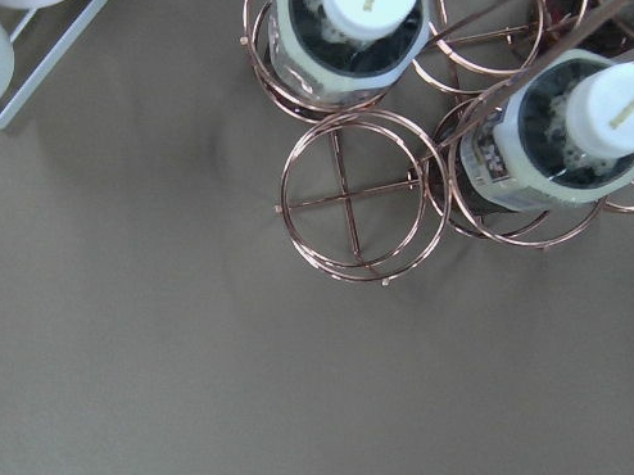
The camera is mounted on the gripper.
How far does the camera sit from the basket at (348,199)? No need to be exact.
Estimated at 37 centimeters.
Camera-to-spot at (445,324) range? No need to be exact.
38 centimeters or so.
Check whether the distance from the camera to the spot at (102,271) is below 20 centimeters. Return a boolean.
False
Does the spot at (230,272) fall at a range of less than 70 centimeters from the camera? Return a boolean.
True
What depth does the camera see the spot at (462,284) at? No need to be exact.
The spot at (462,284) sits about 38 centimeters away.
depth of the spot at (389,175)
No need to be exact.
38 centimeters, roughly.
